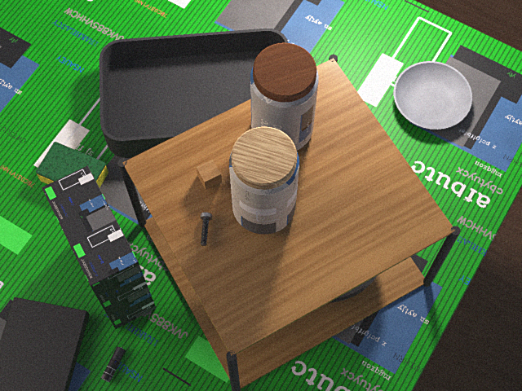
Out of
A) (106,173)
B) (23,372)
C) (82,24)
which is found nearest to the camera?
(23,372)

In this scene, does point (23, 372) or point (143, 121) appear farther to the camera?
point (143, 121)

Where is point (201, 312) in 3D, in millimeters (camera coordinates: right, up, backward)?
(-87, -172, -1287)

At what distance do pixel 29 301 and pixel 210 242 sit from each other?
0.335 m

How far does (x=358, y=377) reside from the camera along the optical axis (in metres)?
1.254

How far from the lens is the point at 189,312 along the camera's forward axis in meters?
1.294

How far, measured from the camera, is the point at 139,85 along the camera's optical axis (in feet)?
4.745

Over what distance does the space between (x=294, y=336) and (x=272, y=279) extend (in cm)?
21.3

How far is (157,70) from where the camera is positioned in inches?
57.41

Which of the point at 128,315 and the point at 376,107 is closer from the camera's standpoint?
the point at 128,315

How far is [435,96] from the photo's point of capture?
1.436 metres

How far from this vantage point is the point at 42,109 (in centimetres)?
143.2

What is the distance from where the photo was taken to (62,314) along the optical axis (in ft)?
4.164

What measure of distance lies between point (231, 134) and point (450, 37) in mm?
517

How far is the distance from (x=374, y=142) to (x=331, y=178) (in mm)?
79

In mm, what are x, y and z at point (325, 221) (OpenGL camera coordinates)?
(83, -33, -1119)

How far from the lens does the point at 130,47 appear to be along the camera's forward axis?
4.697 ft
